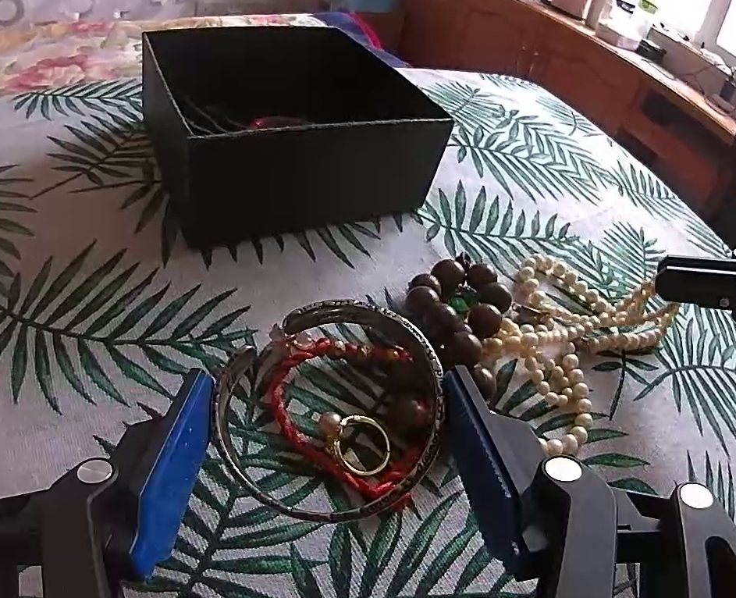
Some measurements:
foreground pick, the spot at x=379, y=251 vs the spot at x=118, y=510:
spot at x=118, y=510
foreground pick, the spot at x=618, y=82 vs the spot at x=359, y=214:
spot at x=359, y=214
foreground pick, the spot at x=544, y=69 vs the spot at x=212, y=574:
spot at x=212, y=574
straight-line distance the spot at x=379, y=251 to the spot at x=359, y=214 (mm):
22
